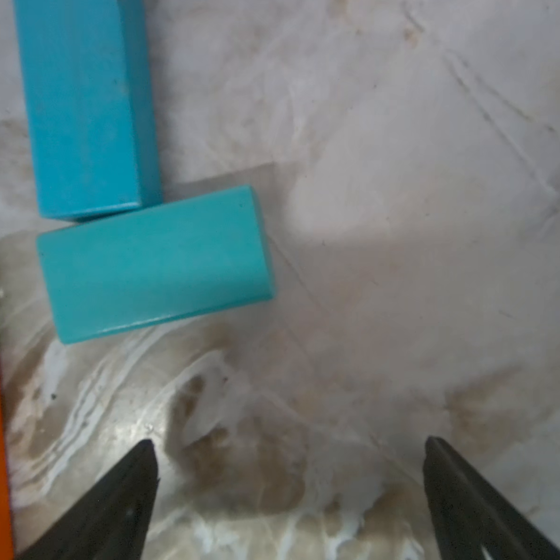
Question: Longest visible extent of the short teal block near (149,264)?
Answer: Somewhere around 6.1cm.

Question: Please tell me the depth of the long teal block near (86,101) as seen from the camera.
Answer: 8.3cm.

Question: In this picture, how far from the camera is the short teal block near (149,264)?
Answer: I'd estimate 8.5cm.

